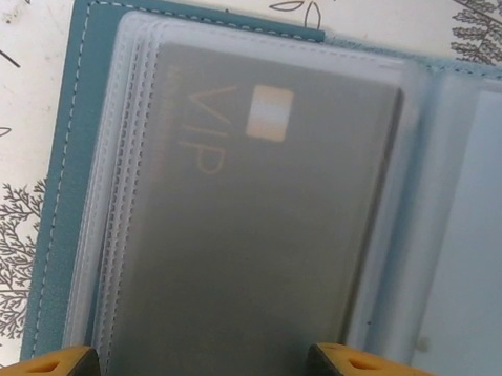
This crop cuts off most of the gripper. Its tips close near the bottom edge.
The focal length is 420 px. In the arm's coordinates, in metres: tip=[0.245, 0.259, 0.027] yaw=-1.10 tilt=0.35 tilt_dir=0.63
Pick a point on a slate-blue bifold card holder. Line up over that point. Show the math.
Slate-blue bifold card holder: pixel (63, 228)
Where the gripper would land: (204, 357)
Error right in the picture ≈ -0.035 m
Error up in the picture ≈ 0.031 m
Picture right, in the arm's axes = (cos(yaw), sin(yaw)) = (cos(-1.10), sin(-1.10)) = (0.454, -0.891)
Picture up, in the arm's axes = (-sin(yaw), cos(yaw)) = (0.891, 0.454)
Move = error right × picture right + error up × picture up = -0.035 × (0.454, -0.891) + 0.031 × (0.891, 0.454) = (0.012, 0.045) m
Target = tip + move = (0.245, 0.259) + (0.012, 0.045) = (0.257, 0.304) m
Length of the move = √(0.012² + 0.045²) = 0.047 m
Lined up before moving (within 0.02 m)? 0.047 ≥ 0.02, so no
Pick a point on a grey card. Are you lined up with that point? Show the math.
Grey card: pixel (253, 248)
Where the gripper would land: (204, 357)
Error right in the picture ≈ 0.011 m
Error up in the picture ≈ 0.027 m
Picture right, in the arm's axes = (cos(yaw), sin(yaw)) = (cos(-1.10), sin(-1.10)) = (0.454, -0.891)
Picture up, in the arm's axes = (-sin(yaw), cos(yaw)) = (0.891, 0.454)
Move = error right × picture right + error up × picture up = 0.011 × (0.454, -0.891) + 0.027 × (0.891, 0.454) = (0.029, 0.002) m
Target = tip + move = (0.245, 0.259) + (0.029, 0.002) = (0.274, 0.261) m
Length of the move = √(0.029² + 0.002²) = 0.029 m
Lined up (within 0.02 m)? 0.029 ≥ 0.02, so no
